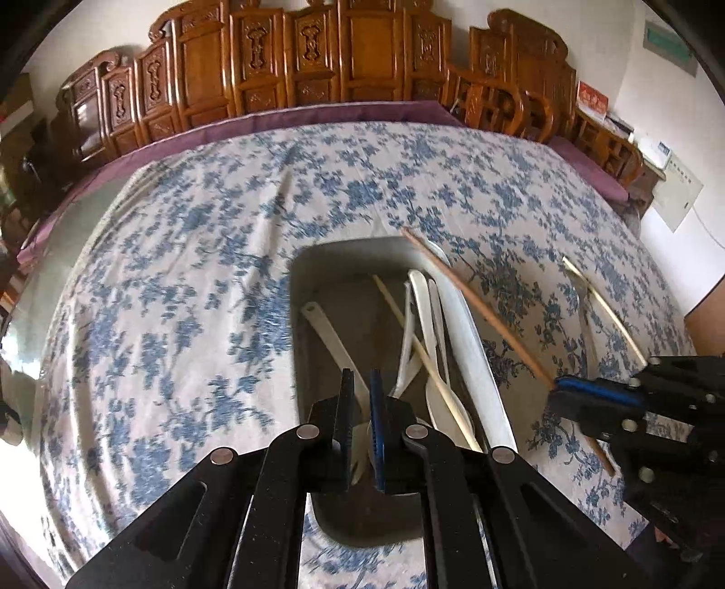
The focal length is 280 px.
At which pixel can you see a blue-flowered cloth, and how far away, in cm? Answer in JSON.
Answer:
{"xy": [181, 272], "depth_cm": 26.4}

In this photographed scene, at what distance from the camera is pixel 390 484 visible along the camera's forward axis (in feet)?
0.215

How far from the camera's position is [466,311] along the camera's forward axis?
0.608 feet

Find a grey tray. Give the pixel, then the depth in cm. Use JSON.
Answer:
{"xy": [317, 263], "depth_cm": 22.4}

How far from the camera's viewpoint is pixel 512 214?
0.342m

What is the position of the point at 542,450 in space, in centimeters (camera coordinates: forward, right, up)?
(17.7, 15.2, -12.0)

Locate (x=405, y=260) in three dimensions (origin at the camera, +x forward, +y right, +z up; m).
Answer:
(0.236, 0.038, 0.041)

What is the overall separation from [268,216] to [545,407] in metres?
0.362

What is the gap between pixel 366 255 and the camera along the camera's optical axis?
231 millimetres

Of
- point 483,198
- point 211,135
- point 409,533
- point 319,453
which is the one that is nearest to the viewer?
point 319,453

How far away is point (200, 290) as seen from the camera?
253mm

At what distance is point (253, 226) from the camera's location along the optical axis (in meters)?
0.305

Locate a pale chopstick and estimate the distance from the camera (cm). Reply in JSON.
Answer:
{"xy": [422, 349], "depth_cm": 20.8}

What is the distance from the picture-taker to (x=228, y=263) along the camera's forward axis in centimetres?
27.3

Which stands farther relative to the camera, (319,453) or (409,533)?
(409,533)

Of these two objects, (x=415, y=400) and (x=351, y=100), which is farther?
(x=351, y=100)

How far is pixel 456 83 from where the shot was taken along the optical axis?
81.7 cm

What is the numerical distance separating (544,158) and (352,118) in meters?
0.629

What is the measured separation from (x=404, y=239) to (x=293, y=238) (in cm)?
13.4

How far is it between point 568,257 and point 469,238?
0.527 ft
